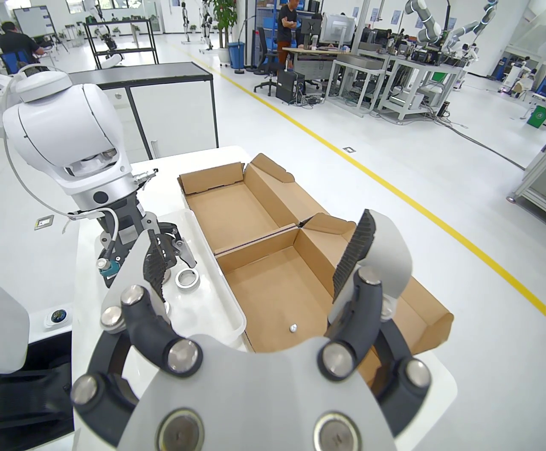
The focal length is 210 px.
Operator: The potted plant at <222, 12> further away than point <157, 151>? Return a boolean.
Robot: true
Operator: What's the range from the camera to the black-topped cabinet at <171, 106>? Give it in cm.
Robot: 97
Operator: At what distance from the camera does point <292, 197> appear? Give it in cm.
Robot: 68
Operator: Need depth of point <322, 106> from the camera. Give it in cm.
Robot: 344
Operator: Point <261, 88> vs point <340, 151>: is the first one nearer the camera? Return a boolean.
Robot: false
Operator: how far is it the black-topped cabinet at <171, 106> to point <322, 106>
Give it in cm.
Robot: 317
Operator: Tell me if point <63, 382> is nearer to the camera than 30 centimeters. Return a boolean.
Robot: false
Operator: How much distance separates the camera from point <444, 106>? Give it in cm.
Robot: 345
